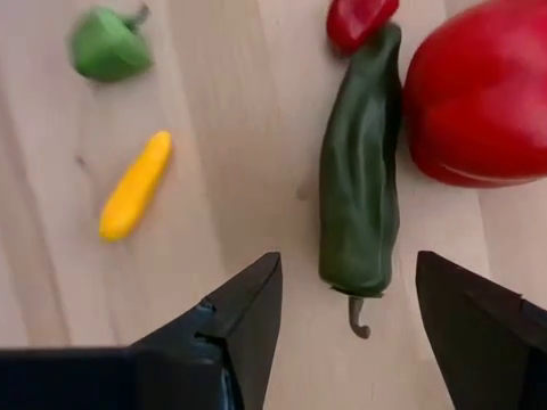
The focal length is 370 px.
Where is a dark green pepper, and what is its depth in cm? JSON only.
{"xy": [358, 187], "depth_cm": 16.5}
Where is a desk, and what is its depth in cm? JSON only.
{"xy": [238, 148], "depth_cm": 20.3}
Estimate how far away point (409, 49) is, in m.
0.197
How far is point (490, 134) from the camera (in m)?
0.135
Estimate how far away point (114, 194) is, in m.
0.192
